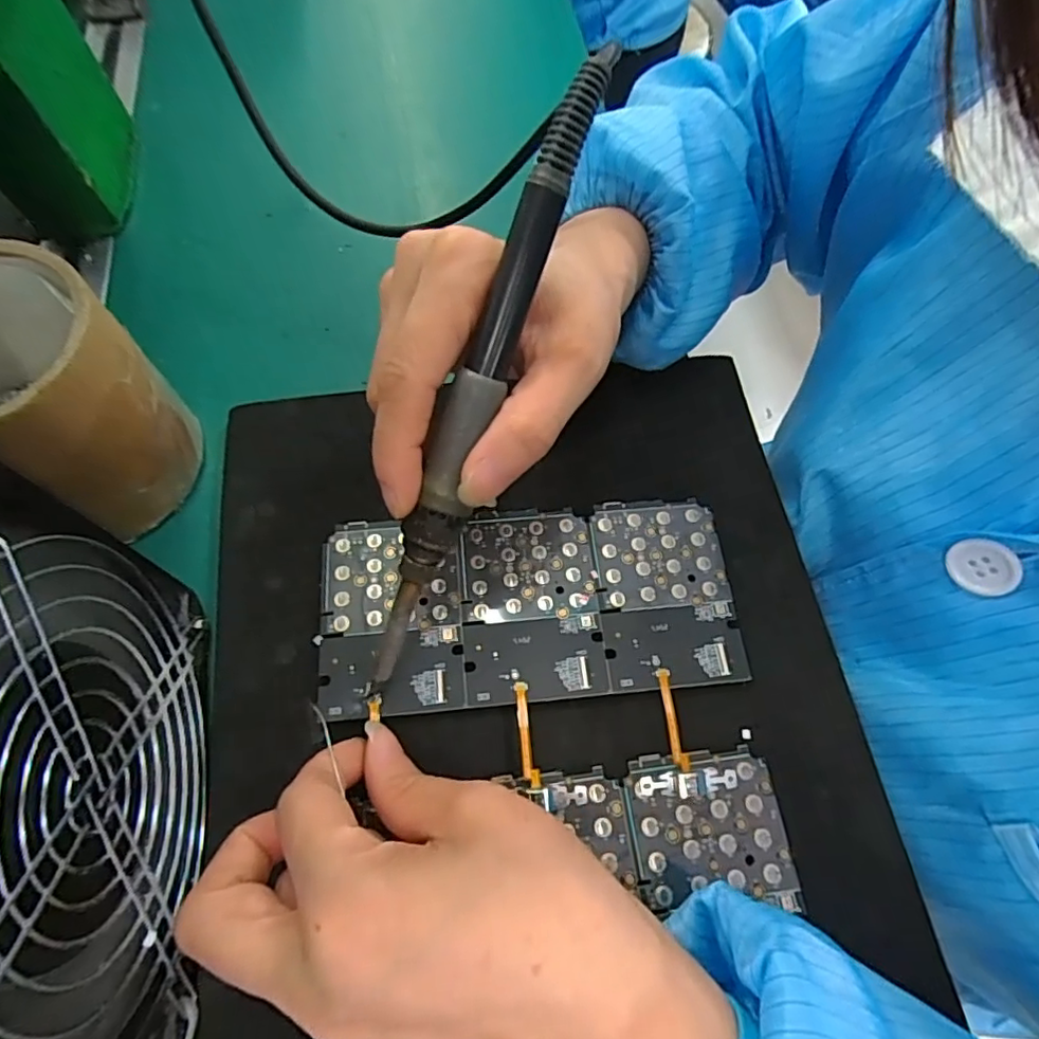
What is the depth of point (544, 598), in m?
0.24
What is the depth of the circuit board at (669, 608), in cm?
25.2
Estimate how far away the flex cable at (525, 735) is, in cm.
22.5
